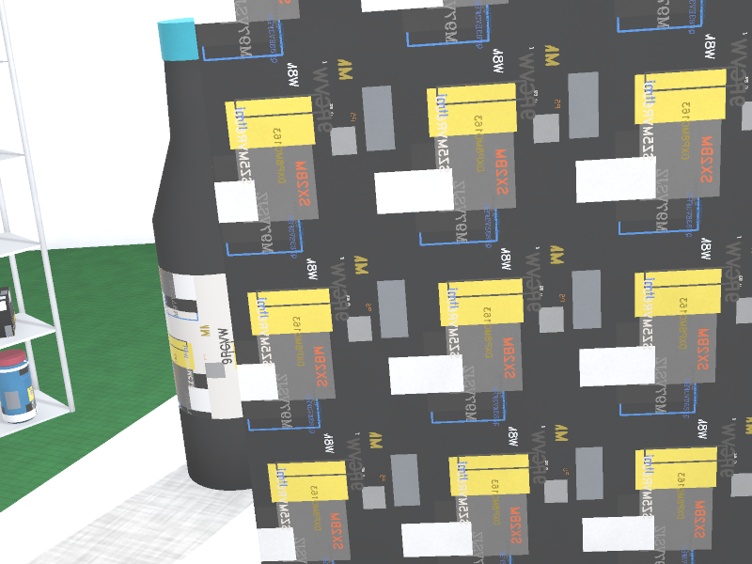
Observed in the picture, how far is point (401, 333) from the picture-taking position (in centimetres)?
36.4

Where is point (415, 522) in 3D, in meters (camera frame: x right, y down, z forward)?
(0.014, 0.085, 0.386)

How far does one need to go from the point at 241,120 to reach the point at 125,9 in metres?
3.35

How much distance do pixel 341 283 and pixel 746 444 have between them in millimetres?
147

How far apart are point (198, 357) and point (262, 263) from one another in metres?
0.19

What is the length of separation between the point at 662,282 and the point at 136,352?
2514mm

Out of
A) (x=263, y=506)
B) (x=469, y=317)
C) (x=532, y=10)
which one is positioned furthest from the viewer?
(x=263, y=506)

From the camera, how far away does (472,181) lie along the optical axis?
0.35m

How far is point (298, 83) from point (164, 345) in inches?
99.08

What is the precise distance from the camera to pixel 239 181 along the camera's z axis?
351 millimetres

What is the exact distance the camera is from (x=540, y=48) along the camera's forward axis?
33.2 cm

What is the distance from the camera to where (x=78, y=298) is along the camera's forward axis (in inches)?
126.83

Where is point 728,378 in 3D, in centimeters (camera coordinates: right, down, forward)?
(11.7, 3.2, 36.2)

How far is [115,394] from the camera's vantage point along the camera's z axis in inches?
98.93

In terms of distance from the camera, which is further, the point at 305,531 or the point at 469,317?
the point at 305,531

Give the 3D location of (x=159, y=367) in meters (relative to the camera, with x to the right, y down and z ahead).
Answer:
(-0.525, 0.206, 2.653)

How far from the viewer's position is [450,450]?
376mm

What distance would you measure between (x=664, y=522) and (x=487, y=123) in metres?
0.15

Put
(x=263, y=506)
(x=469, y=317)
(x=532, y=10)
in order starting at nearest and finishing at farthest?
(x=532, y=10) → (x=469, y=317) → (x=263, y=506)

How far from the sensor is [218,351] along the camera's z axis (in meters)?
0.53

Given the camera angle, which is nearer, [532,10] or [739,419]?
[532,10]

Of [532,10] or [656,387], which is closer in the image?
[532,10]

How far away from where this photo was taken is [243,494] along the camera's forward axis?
550 mm
